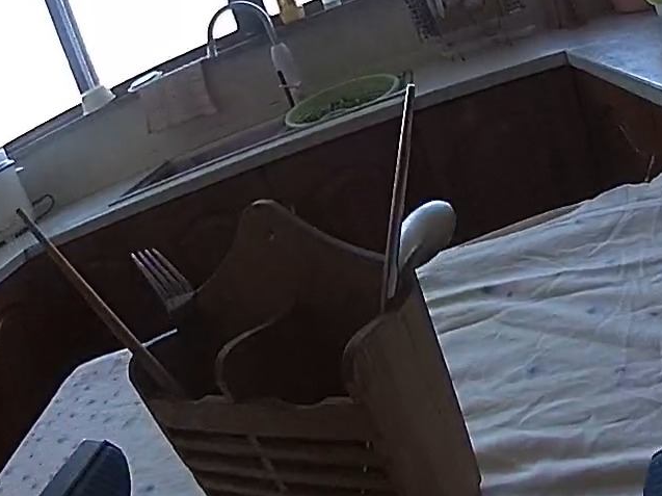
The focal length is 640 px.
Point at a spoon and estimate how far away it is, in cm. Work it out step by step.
Pixel: (422, 226)
Edges: (397, 256), (452, 207)
Size in pixels = √((452 - 397)² + (256 - 207)²) = 74 px
Actual size ≈ 3.2 cm
Depth = focal length × actual size / size in pixels = 640 × 3.2 / 74 = 27.7 cm
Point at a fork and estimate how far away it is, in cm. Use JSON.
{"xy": [160, 277], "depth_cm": 34.4}
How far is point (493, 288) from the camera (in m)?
0.530
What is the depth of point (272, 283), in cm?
31.9
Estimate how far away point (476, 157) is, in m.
1.341
